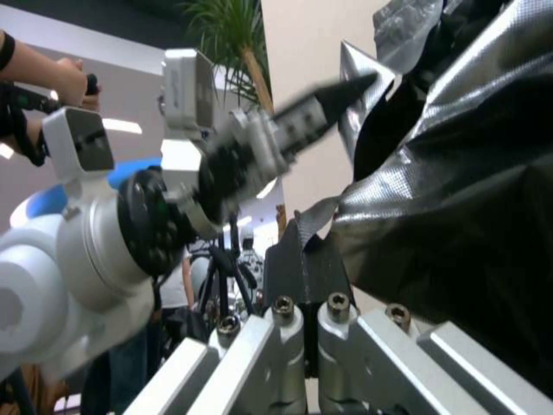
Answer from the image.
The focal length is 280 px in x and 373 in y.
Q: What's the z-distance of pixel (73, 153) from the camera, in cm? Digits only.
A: 21.3
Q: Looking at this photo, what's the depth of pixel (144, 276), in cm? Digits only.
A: 20.9
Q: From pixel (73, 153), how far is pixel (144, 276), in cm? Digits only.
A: 9.0
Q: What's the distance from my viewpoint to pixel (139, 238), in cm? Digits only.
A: 19.7
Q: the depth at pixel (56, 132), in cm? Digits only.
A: 21.3
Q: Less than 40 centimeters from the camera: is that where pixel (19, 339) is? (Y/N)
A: Y
